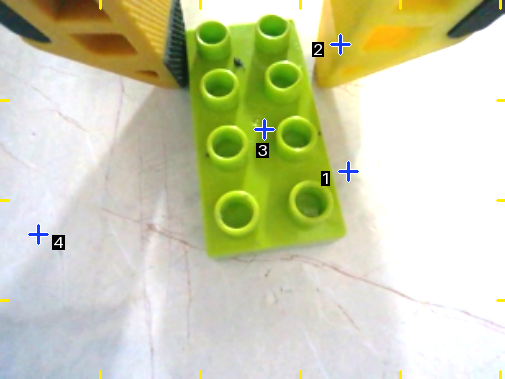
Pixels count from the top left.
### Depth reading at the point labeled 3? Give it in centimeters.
Around 7.6 cm.

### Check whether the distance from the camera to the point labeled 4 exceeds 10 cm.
No.

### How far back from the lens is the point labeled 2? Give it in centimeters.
Close to 6.9 cm.

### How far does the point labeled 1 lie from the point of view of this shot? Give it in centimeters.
Approximately 8.4 cm.

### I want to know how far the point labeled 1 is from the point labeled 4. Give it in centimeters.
It's about 8.2 cm.

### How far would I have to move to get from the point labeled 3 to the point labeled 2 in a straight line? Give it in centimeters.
They're about 2.5 cm apart.

